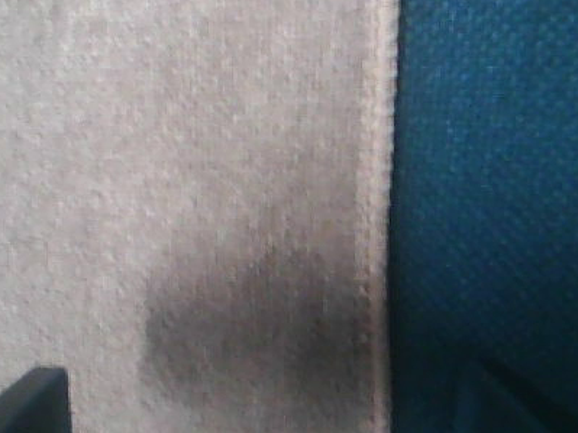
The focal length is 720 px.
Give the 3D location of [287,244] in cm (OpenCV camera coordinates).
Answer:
(0.0, 0.5, 12.7)

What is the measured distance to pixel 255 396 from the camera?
13.4 centimetres

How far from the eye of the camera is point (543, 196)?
11.4 cm

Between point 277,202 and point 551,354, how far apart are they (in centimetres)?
5.1

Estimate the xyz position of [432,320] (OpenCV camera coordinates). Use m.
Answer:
(0.024, 0.018, 0.123)

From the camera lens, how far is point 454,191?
0.388 ft

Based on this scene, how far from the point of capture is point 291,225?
0.126m

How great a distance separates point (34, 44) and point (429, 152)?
0.075 meters

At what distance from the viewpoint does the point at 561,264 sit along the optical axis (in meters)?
0.115

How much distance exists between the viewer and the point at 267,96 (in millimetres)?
124

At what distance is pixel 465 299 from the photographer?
121 millimetres

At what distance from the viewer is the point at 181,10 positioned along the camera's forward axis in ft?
0.410

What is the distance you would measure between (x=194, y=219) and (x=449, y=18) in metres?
0.055

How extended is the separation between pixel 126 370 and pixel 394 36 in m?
0.080

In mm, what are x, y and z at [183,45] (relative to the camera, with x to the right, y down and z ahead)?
(-18, -30, 126)

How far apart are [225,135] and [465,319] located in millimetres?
51

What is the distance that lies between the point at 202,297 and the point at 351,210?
0.109 feet

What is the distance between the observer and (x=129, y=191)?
0.440ft
